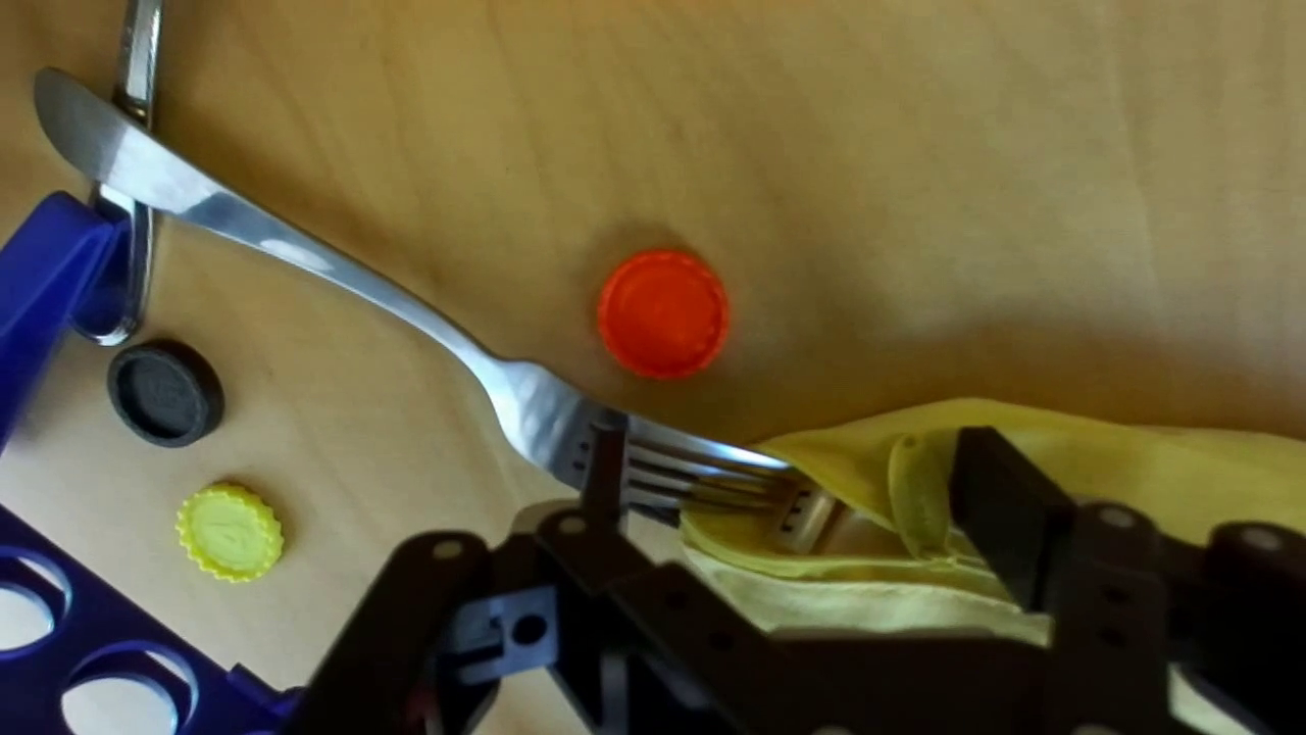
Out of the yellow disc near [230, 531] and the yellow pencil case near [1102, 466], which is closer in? the yellow pencil case
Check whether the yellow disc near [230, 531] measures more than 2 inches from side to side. no
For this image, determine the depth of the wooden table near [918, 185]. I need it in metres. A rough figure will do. 0.16 metres
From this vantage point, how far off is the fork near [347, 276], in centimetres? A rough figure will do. 19 centimetres
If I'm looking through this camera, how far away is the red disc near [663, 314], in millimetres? 180 millimetres
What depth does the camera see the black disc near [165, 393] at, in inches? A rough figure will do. 8 inches
